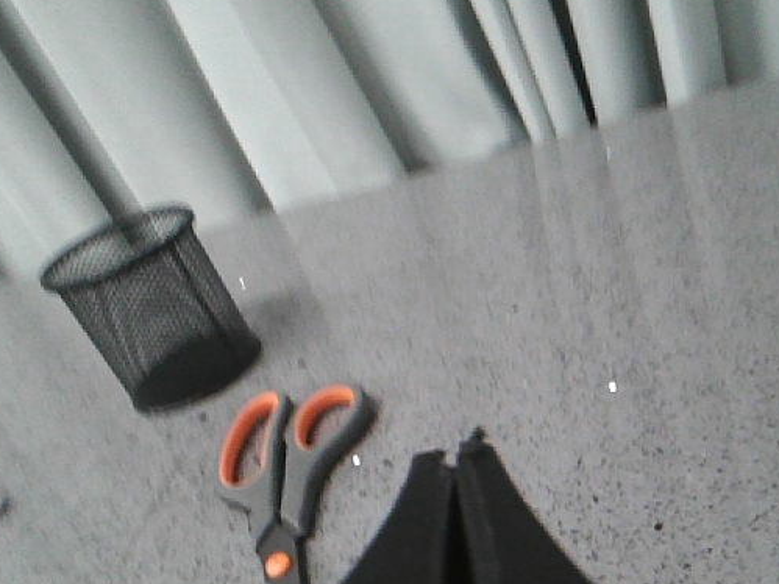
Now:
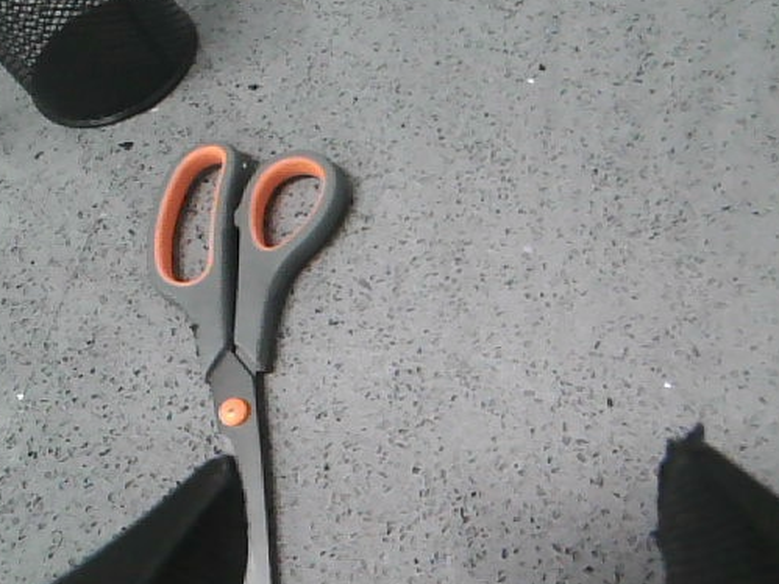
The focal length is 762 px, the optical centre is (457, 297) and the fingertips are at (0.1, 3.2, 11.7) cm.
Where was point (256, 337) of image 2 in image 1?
[299, 509]
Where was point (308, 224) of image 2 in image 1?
[341, 428]
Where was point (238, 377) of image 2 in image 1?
[283, 541]
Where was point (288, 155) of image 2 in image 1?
[325, 388]
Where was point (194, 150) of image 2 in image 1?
[254, 400]
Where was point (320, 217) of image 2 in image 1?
[350, 422]
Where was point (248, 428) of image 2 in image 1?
[291, 577]
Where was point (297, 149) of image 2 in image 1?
[333, 384]
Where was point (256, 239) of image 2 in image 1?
[300, 444]
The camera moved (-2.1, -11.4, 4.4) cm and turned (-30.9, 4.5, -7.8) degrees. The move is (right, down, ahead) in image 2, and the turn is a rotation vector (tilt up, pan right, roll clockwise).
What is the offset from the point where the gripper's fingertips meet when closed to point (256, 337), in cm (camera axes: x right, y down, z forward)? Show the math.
Match in image 1: (299, 509)
Lens distortion: small
With the camera's turn undone = (299, 509) rotated by (30.9, -4.5, 7.8) degrees = (234, 60)
Parallax in y = 60 - 337 = -277 px
Pixels from centre = 60 - 297 = -237 px
Depth = (focal length · move down - pixels from centre · move ahead) / parallax = (762 · (-11.4) - (-237) · 4.4) / (-277) = (-8686.8 - (-1042.8)) / (-277) = -7644 / (-277) = 27.6 cm
Right of the camera = (x - centre x) · depth / focal length = (256 - 457) · 27.6 / 762 = -7.3 cm
Down from the camera = (y - centre y) · depth / focal length = (337 - 297) · 27.6 / 762 = 1.4 cm
Offset = (right, down, depth) - fingertips = (-7.3, 1.4, 27.6) - (0.1, 3.2, 11.7) = (-7.4, -1.8, 15.9) cm
Is that point where the fingertips would close? no
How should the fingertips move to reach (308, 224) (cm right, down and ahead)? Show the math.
Match in image 1: (341, 428)
Lens distortion: small
With the camera's turn undone = (341, 428) rotated by (30.9, -4.5, 7.8) degrees = (280, -22)
Parallax in y = -22 - 224 = -246 px
Pixels from centre = -22 - 297 = -319 px
Depth = (focal length · move down - pixels from centre · move ahead) / parallax = (762 · (-11.4) - (-319) · 4.4) / (-246) = (-8686.8 - (-1403.6)) / (-246) = -7283.2 / (-246) = 29.6 cm
Right of the camera = (x - centre x) · depth / focal length = (308 - 457) · 29.6 / 762 = -5.8 cm
Down from the camera = (y - centre y) · depth / focal length = (224 - 297) · 29.6 / 762 = -2.8 cm
Offset = (right, down, depth) - fingertips = (-5.8, -2.8, 29.6) - (0.1, 3.2, 11.7) = (-5.9, -6.0, 17.9) cm
Is that point where the fingertips would close? no
